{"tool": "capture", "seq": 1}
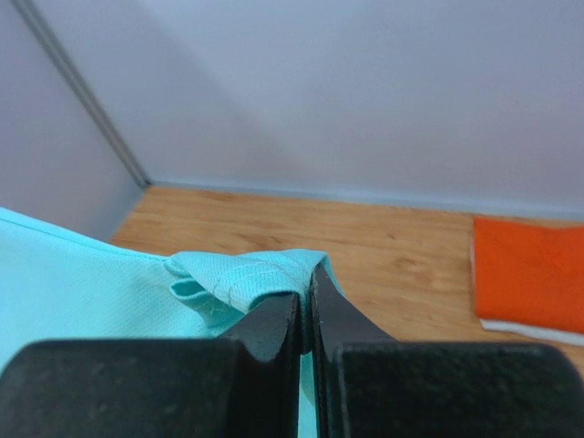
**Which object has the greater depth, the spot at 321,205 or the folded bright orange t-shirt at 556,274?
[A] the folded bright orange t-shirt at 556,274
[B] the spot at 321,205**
B

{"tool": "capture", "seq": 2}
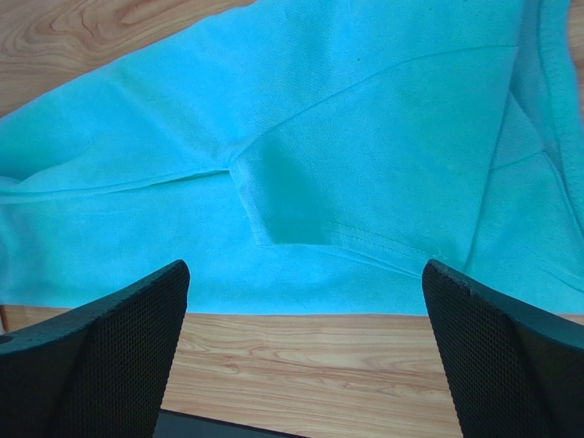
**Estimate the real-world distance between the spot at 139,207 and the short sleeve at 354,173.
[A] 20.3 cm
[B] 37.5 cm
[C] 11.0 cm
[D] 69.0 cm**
A

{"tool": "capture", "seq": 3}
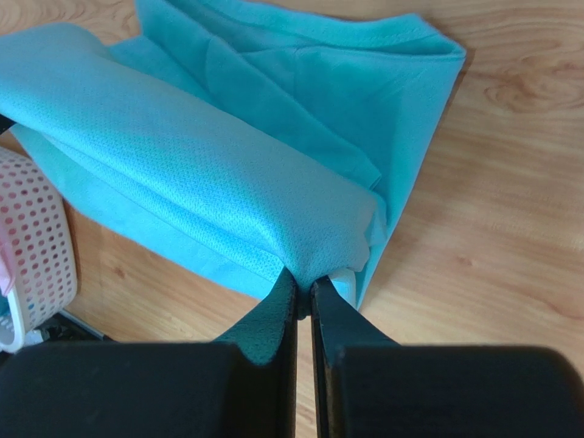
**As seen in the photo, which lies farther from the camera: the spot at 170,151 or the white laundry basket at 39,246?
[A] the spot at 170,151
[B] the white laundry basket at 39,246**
B

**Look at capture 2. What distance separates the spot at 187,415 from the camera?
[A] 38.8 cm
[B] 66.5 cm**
A

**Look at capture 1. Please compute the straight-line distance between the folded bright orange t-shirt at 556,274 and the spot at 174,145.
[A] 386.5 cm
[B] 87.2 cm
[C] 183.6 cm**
B

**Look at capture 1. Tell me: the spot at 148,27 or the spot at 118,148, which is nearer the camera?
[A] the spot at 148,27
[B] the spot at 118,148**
A

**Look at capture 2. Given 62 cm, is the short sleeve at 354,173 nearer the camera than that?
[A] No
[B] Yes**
B

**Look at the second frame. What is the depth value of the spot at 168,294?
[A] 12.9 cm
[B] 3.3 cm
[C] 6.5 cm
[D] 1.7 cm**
A

